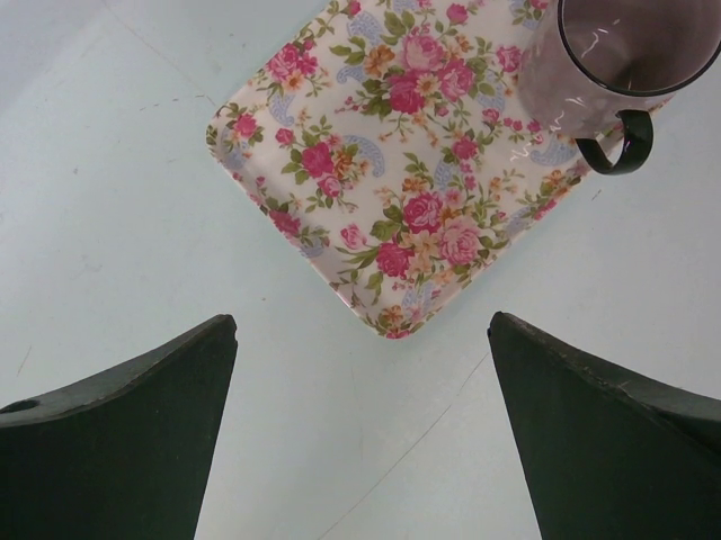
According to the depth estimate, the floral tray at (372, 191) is 32.3 cm from the camera.
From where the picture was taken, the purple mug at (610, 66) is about 30.5 cm away.
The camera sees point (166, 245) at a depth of 33.6 cm.
